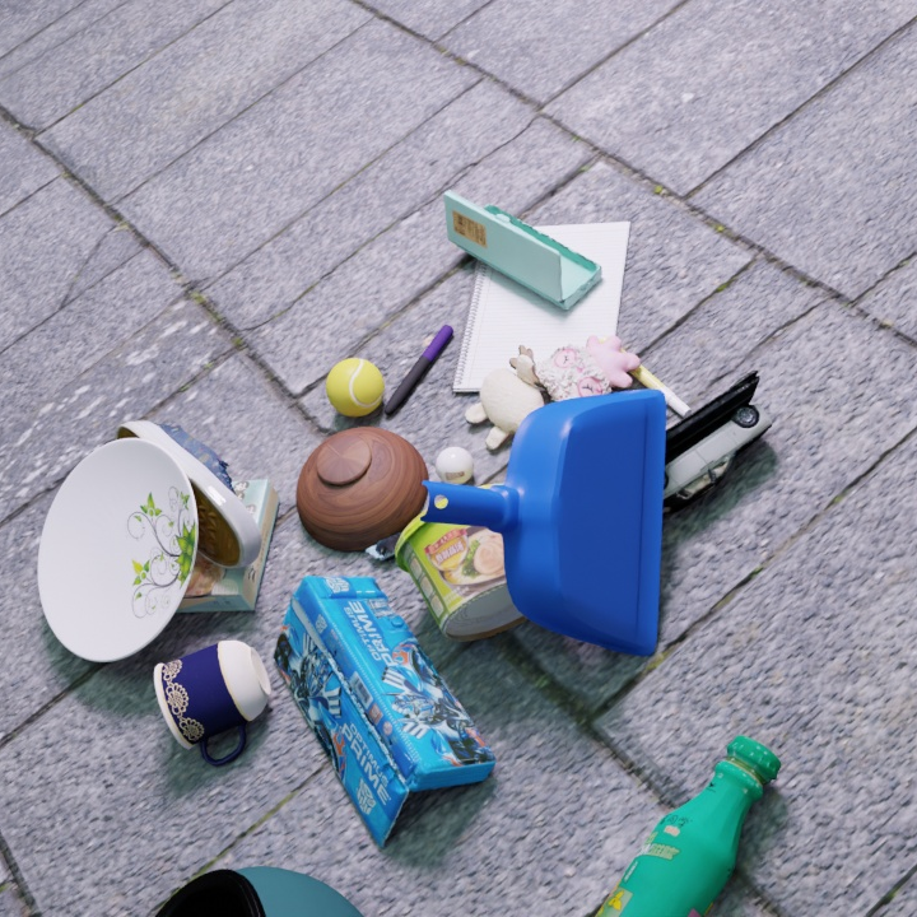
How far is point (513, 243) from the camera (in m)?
1.29
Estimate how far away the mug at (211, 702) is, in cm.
111.9
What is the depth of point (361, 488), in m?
1.20
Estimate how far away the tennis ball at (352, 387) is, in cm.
130.3
